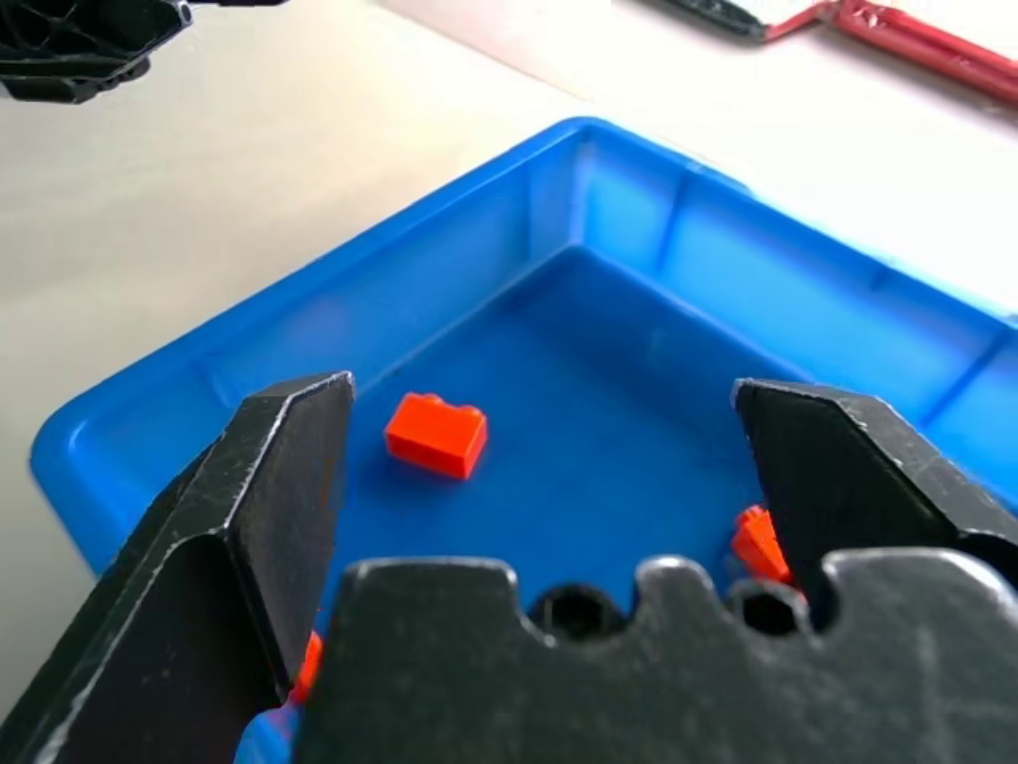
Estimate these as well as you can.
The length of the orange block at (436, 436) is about 3.5cm.
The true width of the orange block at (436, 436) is 2.5cm.
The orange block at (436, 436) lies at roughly 23.0cm from the camera.
